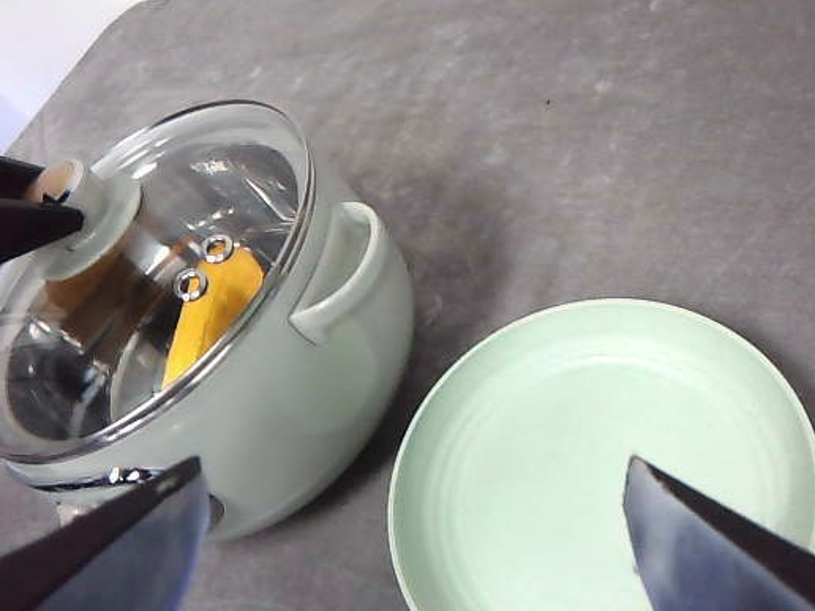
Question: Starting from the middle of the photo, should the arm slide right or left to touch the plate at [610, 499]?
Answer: Right.

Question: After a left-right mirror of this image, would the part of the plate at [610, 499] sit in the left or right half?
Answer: Left.

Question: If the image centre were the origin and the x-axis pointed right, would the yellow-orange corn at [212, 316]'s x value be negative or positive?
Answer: Negative.

